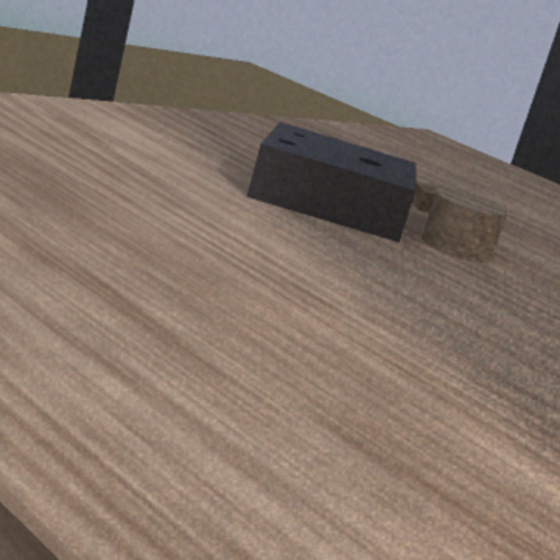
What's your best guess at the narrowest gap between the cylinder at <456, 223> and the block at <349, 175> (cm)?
1.2

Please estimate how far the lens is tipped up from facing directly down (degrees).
71

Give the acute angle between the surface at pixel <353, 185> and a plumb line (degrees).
0

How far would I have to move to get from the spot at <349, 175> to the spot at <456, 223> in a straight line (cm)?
5.9

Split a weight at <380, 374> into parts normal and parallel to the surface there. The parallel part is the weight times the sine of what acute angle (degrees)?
0

